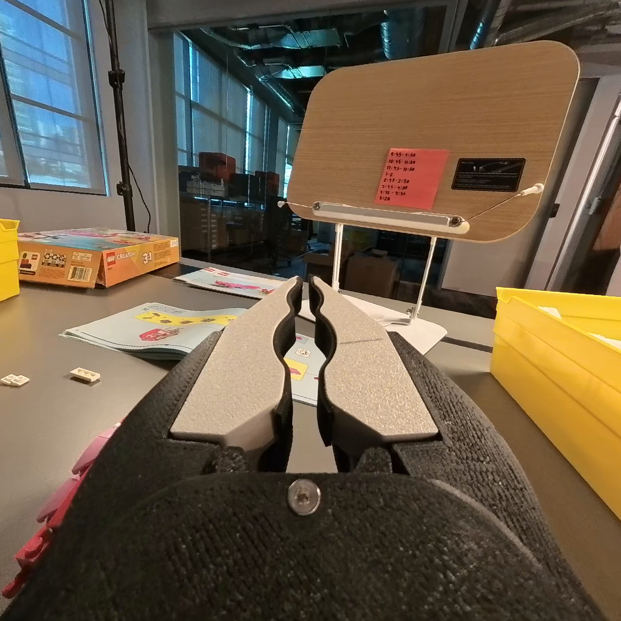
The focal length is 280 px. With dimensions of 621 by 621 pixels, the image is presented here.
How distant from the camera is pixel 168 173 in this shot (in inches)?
128.40

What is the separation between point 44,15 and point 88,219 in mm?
1664

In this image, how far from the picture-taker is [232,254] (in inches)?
166.72

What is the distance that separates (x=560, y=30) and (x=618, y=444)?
433.8 centimetres

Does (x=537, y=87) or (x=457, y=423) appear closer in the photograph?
(x=457, y=423)

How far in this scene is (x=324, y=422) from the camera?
0.212 meters

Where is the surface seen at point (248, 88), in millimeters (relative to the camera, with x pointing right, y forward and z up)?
(-1081, 4708, 3880)

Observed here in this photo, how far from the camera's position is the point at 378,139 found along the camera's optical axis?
1.294ft

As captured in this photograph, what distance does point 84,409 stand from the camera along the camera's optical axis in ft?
0.690

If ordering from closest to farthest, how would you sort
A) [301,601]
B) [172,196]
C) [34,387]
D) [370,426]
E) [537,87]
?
[301,601] → [370,426] → [34,387] → [537,87] → [172,196]

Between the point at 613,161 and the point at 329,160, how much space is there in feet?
9.553

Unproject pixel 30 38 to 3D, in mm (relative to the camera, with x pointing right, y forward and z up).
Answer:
(-2334, 2214, 2270)

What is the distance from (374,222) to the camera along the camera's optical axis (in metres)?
0.386

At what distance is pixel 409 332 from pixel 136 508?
40.5 centimetres

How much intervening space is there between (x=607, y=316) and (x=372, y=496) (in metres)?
0.402

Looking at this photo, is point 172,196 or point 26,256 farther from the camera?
point 172,196

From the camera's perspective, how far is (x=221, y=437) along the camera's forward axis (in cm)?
6.4

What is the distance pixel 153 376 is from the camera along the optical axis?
0.255 m

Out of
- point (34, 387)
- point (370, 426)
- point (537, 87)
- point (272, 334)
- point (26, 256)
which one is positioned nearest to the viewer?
point (370, 426)

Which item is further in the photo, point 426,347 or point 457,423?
point 426,347

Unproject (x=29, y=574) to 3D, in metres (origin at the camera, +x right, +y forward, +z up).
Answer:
(-0.105, 0.105, -0.098)

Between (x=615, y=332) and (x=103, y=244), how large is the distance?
0.726 metres

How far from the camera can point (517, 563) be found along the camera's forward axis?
0.044 meters
